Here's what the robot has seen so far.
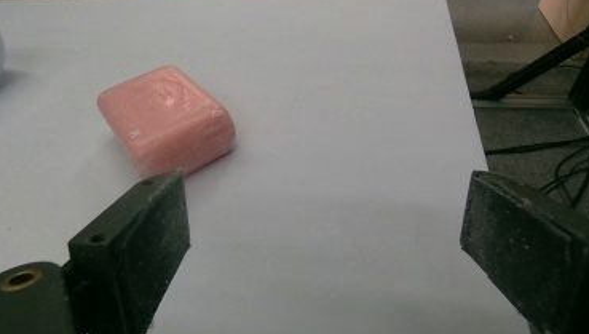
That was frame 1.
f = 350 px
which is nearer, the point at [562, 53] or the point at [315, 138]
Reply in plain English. The point at [315, 138] is closest.
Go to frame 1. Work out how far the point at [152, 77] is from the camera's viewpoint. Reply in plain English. Estimated at 20.4 cm.
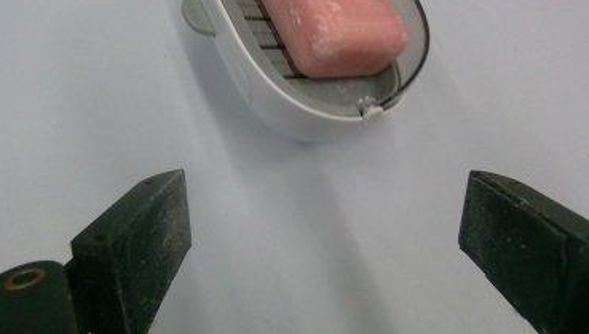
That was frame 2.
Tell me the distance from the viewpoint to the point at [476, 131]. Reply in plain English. That's 18.7 cm.
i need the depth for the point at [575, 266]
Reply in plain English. I'd say 6.3 cm.
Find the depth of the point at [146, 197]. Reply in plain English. Maybe 7.9 cm.
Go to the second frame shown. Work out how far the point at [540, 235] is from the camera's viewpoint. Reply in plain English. I'd say 6.9 cm.
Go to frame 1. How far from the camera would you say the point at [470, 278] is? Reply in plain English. 12.2 cm.
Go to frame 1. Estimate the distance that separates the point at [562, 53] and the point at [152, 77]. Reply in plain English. Just about 85.5 cm.
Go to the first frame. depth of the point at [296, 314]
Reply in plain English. 12.1 cm or so.
